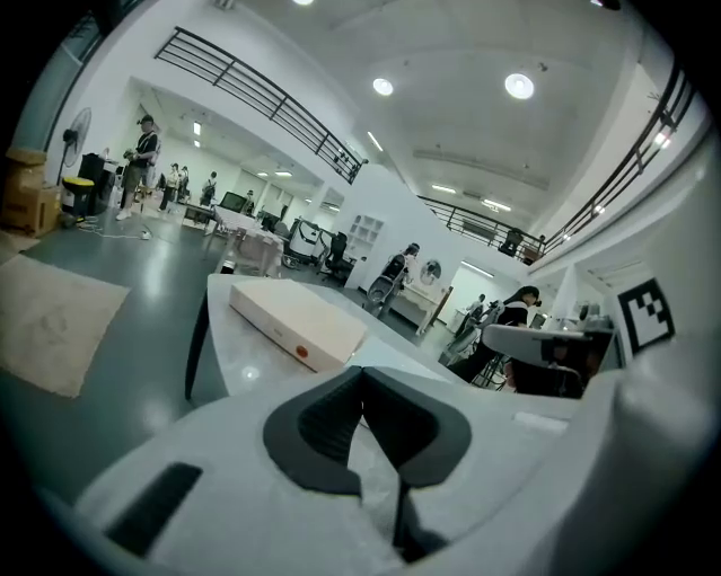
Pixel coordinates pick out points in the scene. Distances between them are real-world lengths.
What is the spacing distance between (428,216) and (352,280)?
2.367 m

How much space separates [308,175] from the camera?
4190mm

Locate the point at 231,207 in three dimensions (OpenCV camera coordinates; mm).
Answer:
(-2560, -1574, 2709)

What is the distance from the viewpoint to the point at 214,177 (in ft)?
11.238

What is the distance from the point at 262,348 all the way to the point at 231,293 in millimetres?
162

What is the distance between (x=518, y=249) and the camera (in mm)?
3914

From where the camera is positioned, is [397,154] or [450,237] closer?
[450,237]

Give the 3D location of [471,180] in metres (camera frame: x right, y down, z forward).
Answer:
(4.701, -4.515, 5.715)

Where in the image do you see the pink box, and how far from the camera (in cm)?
(298, 324), 35.3 cm

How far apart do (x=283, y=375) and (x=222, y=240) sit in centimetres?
395.0

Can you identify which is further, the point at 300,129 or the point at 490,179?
the point at 490,179

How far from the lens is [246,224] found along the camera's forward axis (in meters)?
1.423

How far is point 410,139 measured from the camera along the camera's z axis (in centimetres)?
530.1

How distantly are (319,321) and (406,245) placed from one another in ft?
12.586

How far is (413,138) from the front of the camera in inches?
202.03

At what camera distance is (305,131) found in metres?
3.370

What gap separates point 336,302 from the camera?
2.514 feet
